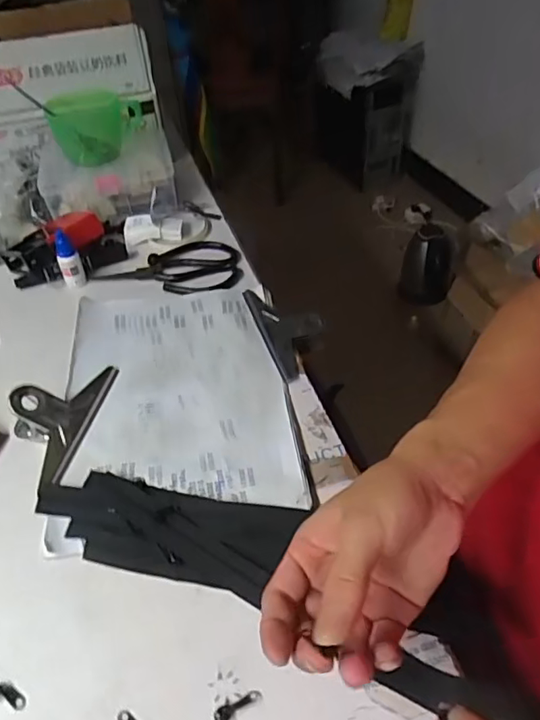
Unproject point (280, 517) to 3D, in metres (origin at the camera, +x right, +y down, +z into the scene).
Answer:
(0.008, 0.122, 0.420)

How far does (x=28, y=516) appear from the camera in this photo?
441 mm

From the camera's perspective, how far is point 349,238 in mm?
2134

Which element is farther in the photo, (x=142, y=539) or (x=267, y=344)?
(x=267, y=344)

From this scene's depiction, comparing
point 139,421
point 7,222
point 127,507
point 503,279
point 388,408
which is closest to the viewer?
point 127,507

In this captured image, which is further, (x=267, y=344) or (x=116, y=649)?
(x=267, y=344)

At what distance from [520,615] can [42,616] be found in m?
0.360

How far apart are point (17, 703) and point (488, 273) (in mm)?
1351

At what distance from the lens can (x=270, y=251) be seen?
208.0 cm

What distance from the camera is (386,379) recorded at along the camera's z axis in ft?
6.504

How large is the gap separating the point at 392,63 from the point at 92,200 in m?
1.767

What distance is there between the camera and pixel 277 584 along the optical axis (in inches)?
12.41

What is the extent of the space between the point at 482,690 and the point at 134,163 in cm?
72.2

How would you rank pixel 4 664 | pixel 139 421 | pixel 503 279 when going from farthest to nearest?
1. pixel 503 279
2. pixel 139 421
3. pixel 4 664

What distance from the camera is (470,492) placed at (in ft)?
1.114

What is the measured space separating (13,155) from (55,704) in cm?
73.5

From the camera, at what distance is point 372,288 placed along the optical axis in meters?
2.080

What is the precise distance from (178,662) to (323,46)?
2.485 metres

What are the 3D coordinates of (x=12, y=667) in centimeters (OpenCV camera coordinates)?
(-17.5, 20.9, 36.7)

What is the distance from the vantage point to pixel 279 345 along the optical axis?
56.9cm

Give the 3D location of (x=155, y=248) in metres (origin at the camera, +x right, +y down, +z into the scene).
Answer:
(-0.150, -0.146, 0.707)

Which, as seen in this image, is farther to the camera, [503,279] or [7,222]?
[503,279]

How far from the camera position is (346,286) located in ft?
6.799
